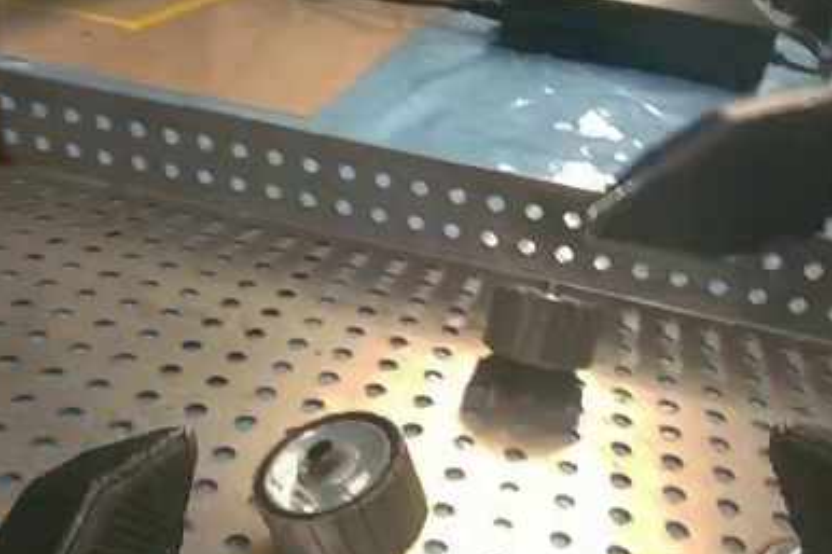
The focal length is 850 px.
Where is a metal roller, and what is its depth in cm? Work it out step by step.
Location: (339, 492)
Edge pixels: (272, 535), (413, 464)
Size in pixels = √((413 - 272)² + (535 - 464)²) = 158 px
Actual size ≈ 3.4 cm
Distance from the camera = focal length · actual size / size in pixels = 850 · 3.4 / 158 = 18.3 cm
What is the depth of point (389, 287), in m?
0.306
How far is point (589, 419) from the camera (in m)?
0.256
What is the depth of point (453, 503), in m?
0.219
